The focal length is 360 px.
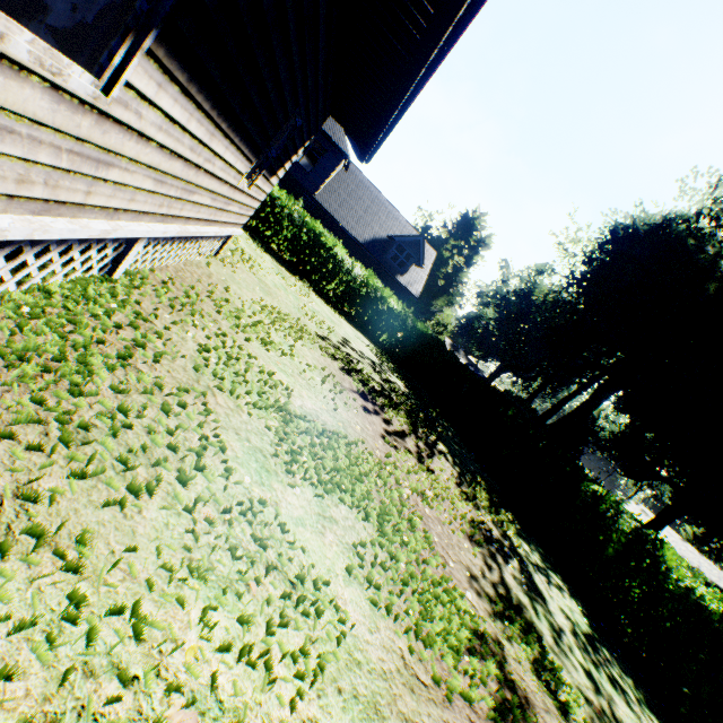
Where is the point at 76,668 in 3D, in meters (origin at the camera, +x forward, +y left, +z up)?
(1.60, 1.26, -1.36)

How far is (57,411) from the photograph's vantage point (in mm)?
2516

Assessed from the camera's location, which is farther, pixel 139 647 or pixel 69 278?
pixel 69 278

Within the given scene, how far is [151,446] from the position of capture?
2.89 m

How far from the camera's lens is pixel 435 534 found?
5.47 m

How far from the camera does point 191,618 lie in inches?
83.7

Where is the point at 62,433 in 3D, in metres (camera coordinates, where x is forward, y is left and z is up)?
(2.43, 2.01, -0.48)

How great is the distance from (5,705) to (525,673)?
16.4 feet

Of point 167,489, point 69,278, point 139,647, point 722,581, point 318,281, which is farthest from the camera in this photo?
point 722,581

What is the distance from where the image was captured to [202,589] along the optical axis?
2.31 meters

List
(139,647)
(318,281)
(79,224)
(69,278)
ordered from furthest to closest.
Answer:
(318,281), (69,278), (79,224), (139,647)

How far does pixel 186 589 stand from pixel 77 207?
114 inches

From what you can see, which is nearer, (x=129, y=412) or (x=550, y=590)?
(x=129, y=412)

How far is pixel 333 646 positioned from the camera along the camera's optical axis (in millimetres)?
2699

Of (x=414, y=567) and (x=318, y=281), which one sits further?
(x=318, y=281)

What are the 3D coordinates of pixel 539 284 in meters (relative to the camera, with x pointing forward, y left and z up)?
(66.75, -32.85, 14.29)

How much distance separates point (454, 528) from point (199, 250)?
728 centimetres

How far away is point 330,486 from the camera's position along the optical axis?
14.5ft

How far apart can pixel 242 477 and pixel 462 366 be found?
17737 mm

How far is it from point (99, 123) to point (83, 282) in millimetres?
2102

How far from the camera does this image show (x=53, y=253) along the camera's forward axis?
10.3ft

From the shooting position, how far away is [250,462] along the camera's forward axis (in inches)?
145

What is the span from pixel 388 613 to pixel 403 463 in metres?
3.62
